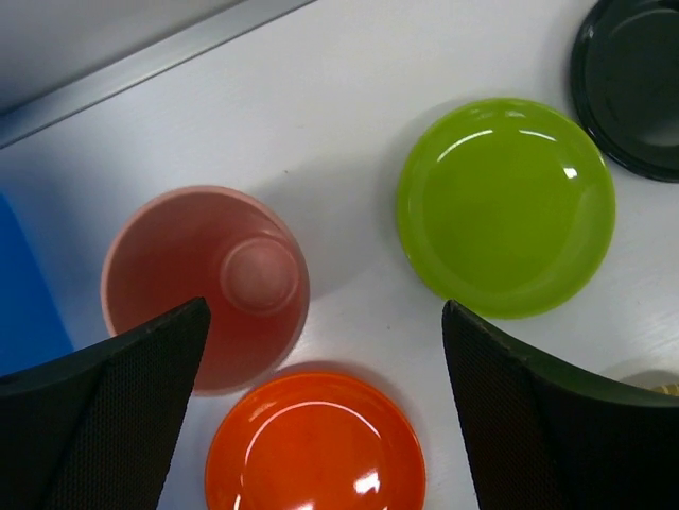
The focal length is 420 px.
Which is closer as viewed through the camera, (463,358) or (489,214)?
(463,358)

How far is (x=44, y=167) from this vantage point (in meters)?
0.30

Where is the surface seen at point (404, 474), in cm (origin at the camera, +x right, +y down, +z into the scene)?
(4.5, 15.0, 28.9)

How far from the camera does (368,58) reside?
29.7cm

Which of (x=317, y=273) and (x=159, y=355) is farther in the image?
(x=317, y=273)

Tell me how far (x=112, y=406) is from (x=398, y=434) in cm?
23.7

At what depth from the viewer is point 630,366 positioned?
298 mm

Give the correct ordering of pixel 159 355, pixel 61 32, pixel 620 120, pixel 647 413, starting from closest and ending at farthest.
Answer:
pixel 647 413 → pixel 159 355 → pixel 61 32 → pixel 620 120

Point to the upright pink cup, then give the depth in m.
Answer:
[202, 285], 0.264 m

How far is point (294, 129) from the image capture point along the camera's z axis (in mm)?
297

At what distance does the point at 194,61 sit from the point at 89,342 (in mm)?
215

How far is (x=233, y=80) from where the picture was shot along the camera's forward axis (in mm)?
296

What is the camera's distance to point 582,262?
28.5cm

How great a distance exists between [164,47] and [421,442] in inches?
13.44

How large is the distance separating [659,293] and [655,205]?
0.209 ft

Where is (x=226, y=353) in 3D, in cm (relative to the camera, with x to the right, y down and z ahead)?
(-5.9, 5.0, 21.9)

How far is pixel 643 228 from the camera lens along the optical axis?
0.30 metres

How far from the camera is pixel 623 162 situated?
0.940 feet
